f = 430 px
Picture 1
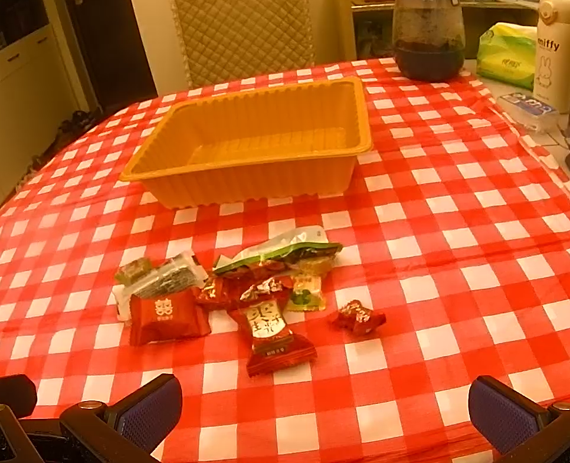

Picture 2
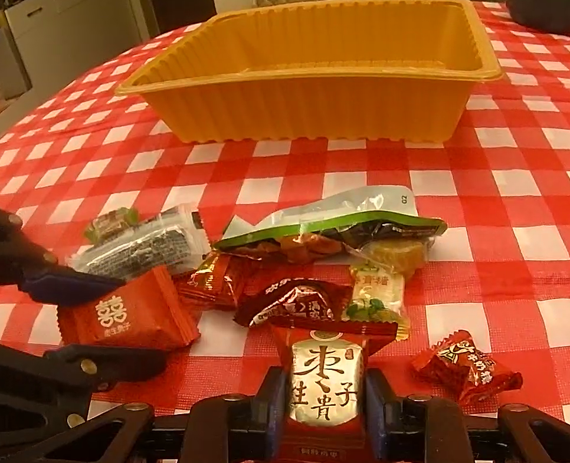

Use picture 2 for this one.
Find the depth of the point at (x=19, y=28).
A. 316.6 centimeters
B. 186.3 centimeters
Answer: B. 186.3 centimeters
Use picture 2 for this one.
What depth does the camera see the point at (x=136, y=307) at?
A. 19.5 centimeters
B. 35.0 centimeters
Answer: A. 19.5 centimeters
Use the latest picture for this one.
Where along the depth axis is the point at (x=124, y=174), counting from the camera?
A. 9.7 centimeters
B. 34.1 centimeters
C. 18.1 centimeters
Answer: B. 34.1 centimeters
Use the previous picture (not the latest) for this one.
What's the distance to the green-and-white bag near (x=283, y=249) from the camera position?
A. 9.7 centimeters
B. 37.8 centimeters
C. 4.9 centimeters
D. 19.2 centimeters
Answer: B. 37.8 centimeters
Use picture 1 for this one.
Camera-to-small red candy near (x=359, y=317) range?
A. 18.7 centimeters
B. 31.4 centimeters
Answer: B. 31.4 centimeters
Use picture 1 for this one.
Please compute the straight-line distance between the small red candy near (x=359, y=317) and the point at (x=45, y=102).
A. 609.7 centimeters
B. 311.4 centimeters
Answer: B. 311.4 centimeters
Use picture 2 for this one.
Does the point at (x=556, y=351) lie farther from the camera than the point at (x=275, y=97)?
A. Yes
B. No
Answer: B. No
